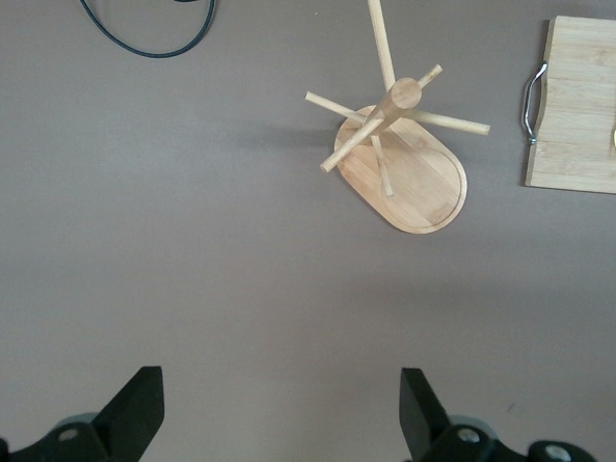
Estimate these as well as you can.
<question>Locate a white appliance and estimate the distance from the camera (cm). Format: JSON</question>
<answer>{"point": null, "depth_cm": null}</answer>
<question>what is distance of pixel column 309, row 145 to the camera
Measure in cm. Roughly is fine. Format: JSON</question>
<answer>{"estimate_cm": 61}</answer>
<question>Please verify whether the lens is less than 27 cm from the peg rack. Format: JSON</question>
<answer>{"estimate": false}</answer>
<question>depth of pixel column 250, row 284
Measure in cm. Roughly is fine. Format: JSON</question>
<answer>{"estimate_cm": 63}</answer>
